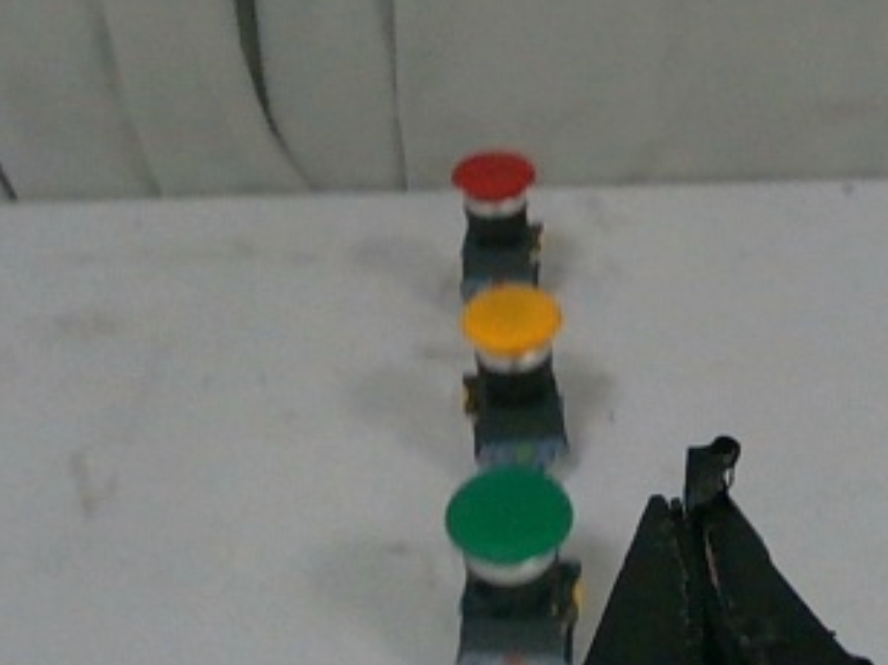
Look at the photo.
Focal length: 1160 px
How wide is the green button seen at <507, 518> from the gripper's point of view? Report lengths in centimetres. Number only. 3.6
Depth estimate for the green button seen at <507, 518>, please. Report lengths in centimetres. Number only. 33.4
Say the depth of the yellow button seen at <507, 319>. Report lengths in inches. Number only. 16.5
